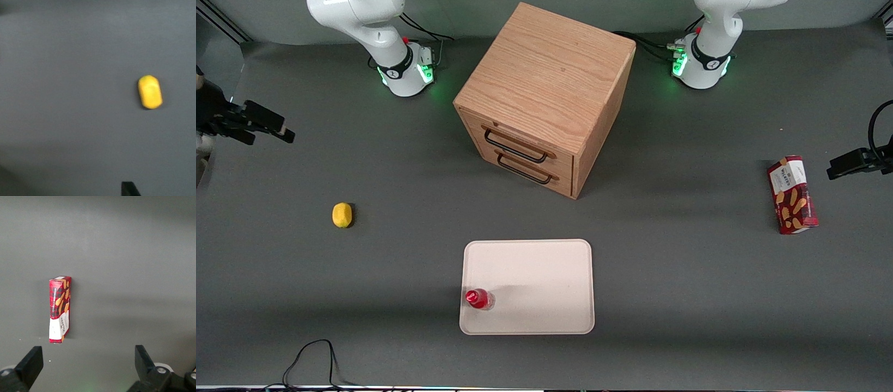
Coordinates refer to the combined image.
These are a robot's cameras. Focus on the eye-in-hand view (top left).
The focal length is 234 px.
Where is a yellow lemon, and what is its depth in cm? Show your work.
Location: (150, 92)
Opposite edges: (145, 75), (154, 109)
Span in pixels = sqrt((154 - 145)^2 + (109 - 75)^2) = 35 px
Actual span ≈ 8.5 cm
Distance from the camera = focal length * actual span / span in pixels = 234 * 8.5 / 35 = 56.8 cm
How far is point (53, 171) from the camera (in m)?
0.66
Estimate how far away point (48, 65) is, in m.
0.62
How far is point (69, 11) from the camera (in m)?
0.59
